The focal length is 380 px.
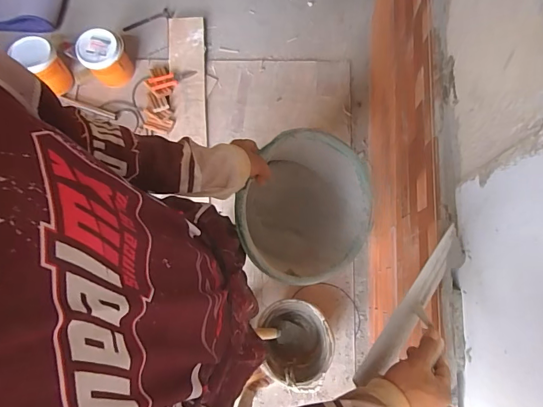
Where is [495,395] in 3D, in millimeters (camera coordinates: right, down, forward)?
(314, 269, 515)

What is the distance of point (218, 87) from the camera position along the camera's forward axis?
5.201 ft

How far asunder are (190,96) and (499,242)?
131.3 centimetres

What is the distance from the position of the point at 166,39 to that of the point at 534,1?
1.465 meters

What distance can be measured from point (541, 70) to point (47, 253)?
0.524 meters

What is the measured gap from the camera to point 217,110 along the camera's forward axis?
158.4cm

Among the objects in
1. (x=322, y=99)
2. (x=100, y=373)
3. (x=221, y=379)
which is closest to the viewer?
(x=100, y=373)

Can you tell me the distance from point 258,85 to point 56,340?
147.8cm

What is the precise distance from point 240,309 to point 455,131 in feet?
1.608

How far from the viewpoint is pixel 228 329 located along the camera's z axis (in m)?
0.492

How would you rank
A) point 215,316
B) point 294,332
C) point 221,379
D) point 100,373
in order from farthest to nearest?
point 294,332 > point 221,379 > point 215,316 > point 100,373

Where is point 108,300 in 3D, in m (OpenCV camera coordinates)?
(-0.103, 0.062, 0.253)

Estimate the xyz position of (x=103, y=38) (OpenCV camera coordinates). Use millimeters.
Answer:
(-621, -615, 1478)

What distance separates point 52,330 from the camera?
0.213 m

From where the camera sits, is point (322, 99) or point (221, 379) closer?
point (221, 379)

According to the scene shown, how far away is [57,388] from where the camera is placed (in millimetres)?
207

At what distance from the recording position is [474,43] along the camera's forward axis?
0.620 meters

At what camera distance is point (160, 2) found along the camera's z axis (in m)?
1.674

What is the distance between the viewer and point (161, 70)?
1.574 m

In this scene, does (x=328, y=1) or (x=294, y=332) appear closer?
(x=294, y=332)

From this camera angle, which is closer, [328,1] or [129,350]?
[129,350]

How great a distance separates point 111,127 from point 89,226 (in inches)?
10.93

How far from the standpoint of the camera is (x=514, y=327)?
47.6 centimetres
